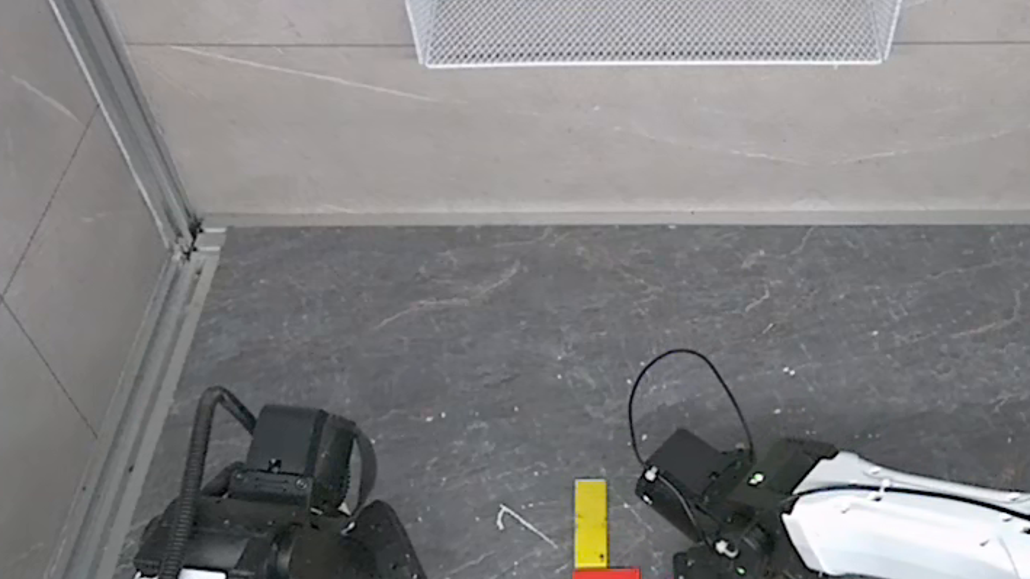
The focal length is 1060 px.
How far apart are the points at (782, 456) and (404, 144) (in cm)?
66.9
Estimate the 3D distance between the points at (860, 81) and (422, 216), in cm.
53.5
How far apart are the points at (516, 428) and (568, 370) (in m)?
0.088
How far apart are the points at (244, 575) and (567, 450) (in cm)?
51.2
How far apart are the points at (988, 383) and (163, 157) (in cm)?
93.2
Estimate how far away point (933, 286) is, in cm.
117.5
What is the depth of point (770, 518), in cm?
65.3
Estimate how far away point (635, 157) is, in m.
1.203
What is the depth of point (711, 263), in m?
1.196
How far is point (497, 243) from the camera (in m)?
1.216
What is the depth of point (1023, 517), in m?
0.550
